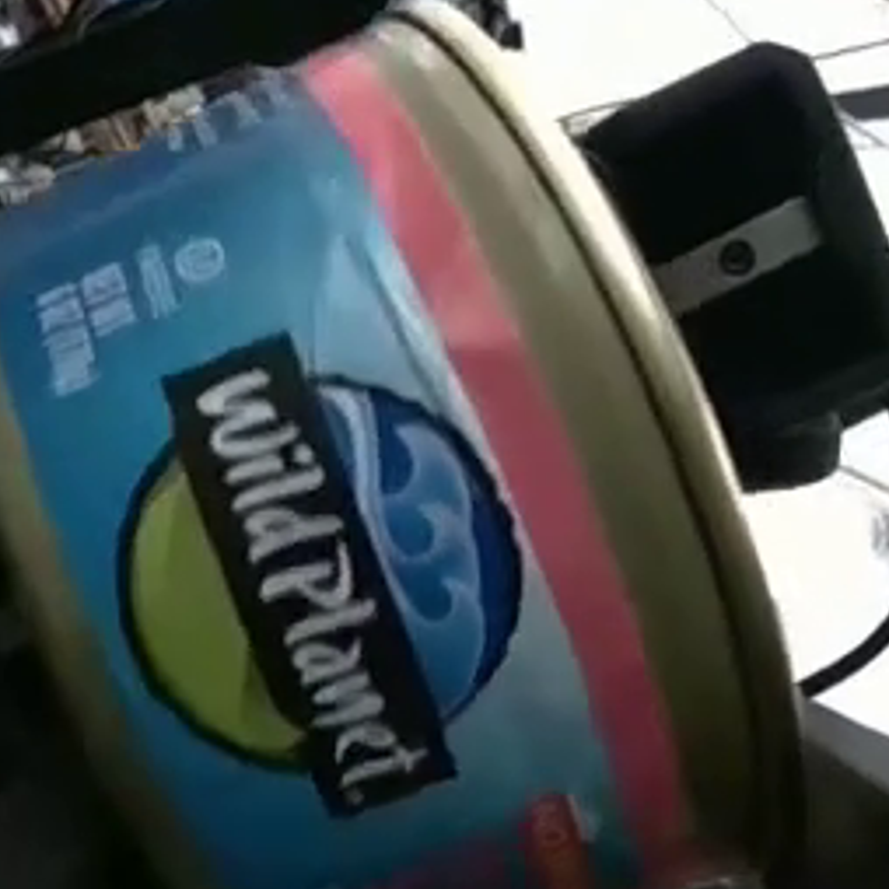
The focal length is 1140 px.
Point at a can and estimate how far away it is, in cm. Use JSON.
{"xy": [358, 481], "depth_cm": 8.6}
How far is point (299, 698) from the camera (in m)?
0.086
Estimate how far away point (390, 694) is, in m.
0.087
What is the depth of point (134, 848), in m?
0.085
